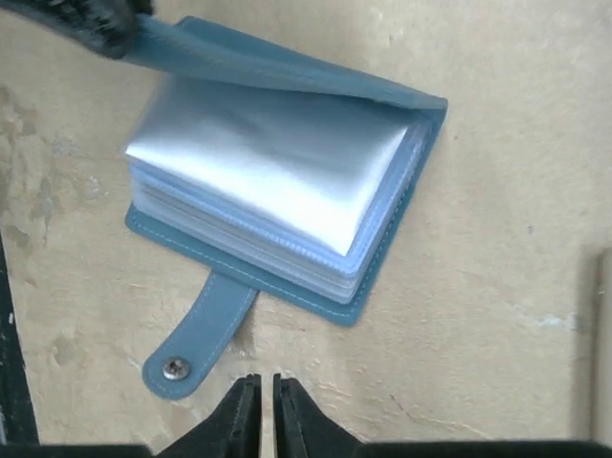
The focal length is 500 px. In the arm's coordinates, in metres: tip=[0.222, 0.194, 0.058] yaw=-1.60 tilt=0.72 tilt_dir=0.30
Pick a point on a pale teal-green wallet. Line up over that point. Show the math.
Pale teal-green wallet: at (246, 66)
Going straight down, the gripper lands at: (304, 357)
Error right in the picture ~ -0.004 m
Error up in the picture ~ 0.093 m
Picture right, in the arm's axes = (cos(yaw), sin(yaw)) = (cos(-1.60), sin(-1.60)) = (-0.029, -1.000)
Picture up, in the arm's axes = (-sin(yaw), cos(yaw)) = (1.000, -0.029)
Move = error right * picture right + error up * picture up = -0.004 * (-0.029, -1.000) + 0.093 * (1.000, -0.029) = (0.093, 0.001) m
Goal = tip + move = (0.222, 0.194) + (0.093, 0.001) = (0.315, 0.195) m
Distance to move = sqrt(0.093**2 + 0.001**2) = 0.093 m
Lined up already (within 0.02 m)? 0.093 >= 0.02, so no
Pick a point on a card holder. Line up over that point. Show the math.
Card holder: at (280, 146)
Going straight down, the gripper lands at: (304, 357)
Error right in the picture ~ -0.002 m
Error up in the picture ~ 0.078 m
Picture right, in the arm's axes = (cos(yaw), sin(yaw)) = (cos(-1.60), sin(-1.60)) = (-0.029, -1.000)
Picture up, in the arm's axes = (-sin(yaw), cos(yaw)) = (1.000, -0.029)
Move = error right * picture right + error up * picture up = -0.002 * (-0.029, -1.000) + 0.078 * (1.000, -0.029) = (0.078, 0.000) m
Goal = tip + move = (0.222, 0.194) + (0.078, 0.000) = (0.300, 0.194) m
Distance to move = sqrt(0.078**2 + 0.000**2) = 0.078 m
Lined up already (within 0.02 m)? 0.078 >= 0.02, so no
